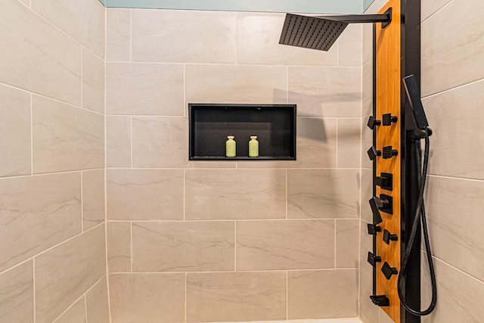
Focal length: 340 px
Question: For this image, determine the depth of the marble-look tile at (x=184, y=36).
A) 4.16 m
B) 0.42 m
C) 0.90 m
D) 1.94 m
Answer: D) 1.94 m

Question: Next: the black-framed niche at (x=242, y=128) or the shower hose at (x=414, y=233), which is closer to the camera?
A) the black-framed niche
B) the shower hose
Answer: B) the shower hose

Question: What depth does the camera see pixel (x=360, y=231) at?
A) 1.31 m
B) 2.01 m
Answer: B) 2.01 m

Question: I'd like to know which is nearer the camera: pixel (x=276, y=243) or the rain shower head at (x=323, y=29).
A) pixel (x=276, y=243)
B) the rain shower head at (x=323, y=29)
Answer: B) the rain shower head at (x=323, y=29)

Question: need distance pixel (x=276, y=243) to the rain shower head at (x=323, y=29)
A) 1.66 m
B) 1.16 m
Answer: B) 1.16 m

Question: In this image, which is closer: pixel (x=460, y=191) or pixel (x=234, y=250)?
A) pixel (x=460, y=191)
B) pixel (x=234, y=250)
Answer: A) pixel (x=460, y=191)

